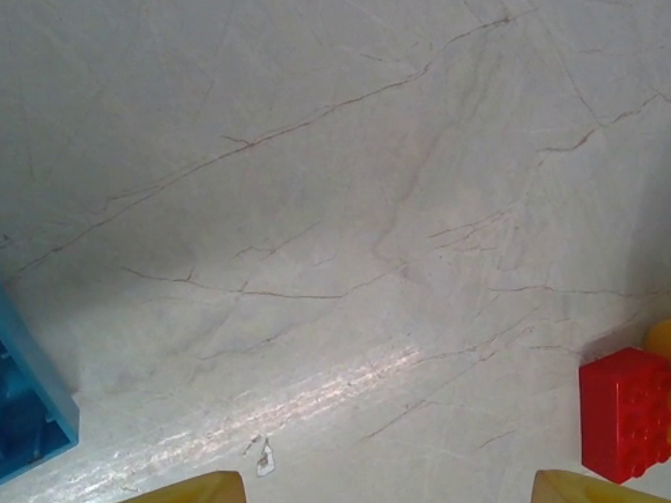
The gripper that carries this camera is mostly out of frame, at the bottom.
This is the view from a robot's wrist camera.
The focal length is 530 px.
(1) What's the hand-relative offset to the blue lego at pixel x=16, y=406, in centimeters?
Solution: Left: 7.7 centimetres, then up: 0.5 centimetres, then forward: 2.0 centimetres
